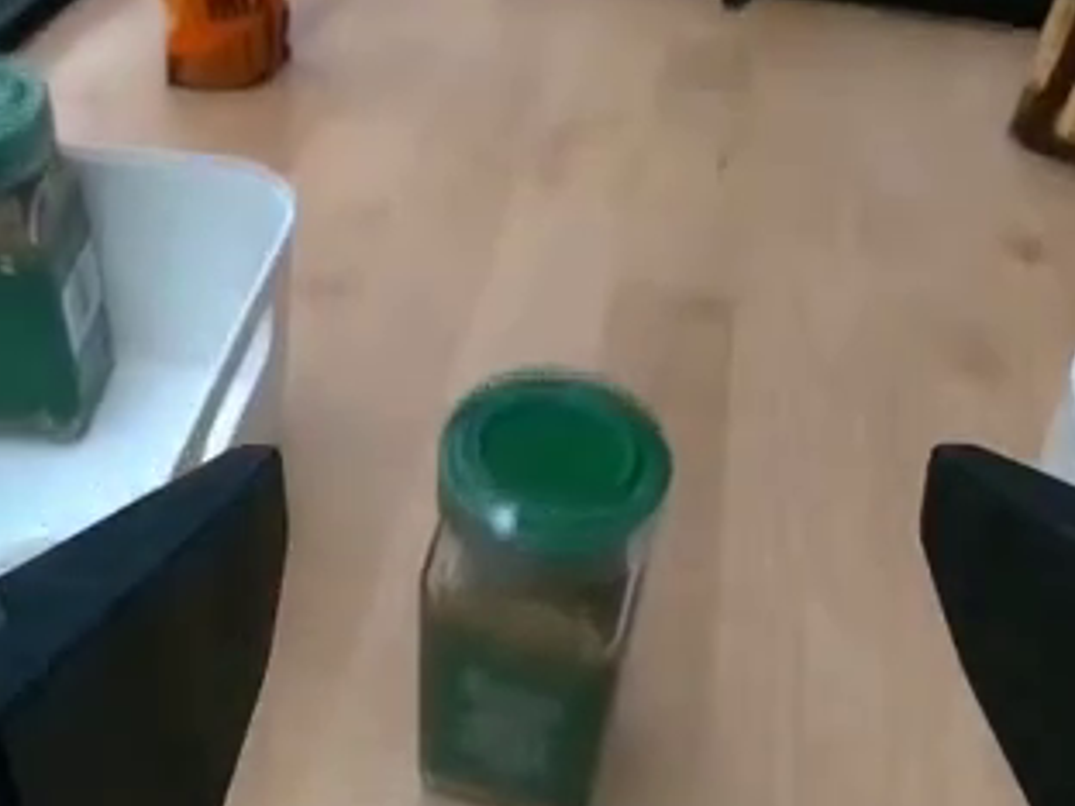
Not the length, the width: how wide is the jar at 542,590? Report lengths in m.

0.040 m

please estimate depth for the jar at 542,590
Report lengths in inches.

8.1 in

